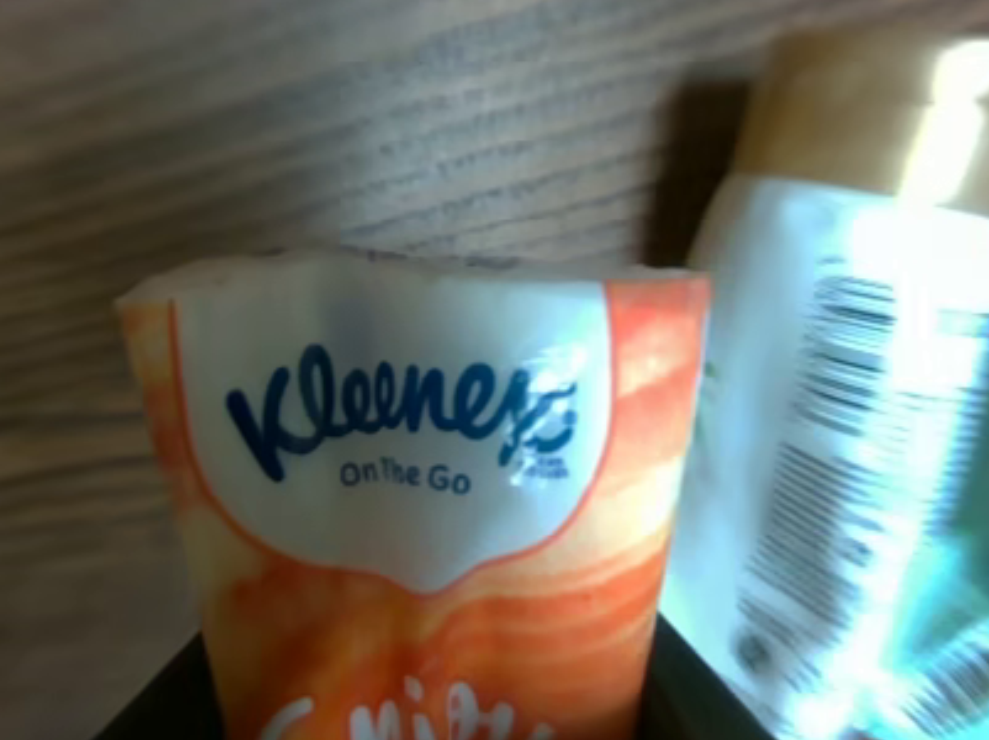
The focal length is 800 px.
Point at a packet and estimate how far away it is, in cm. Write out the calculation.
Location: (422, 418)
Endpoints: (178, 521), (672, 521)
Apparent span = 672 − 178 = 494 px
Real span ≈ 4.0 cm
Distance from the camera = focal length × real span / apparent span = 800 × 4.0 / 494 = 6.5 cm
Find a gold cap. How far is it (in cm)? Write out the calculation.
Location: (898, 112)
Endpoints: (884, 193), (913, 30)
Apparent span = √((913 − 884)² + (193 − 30)²) = 166 px
Real span ≈ 2.5 cm
Distance from the camera = focal length × real span / apparent span = 800 × 2.5 / 166 = 12.0 cm
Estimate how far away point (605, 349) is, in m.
0.059
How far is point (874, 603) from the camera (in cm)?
13.4
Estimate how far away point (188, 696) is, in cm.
6.8
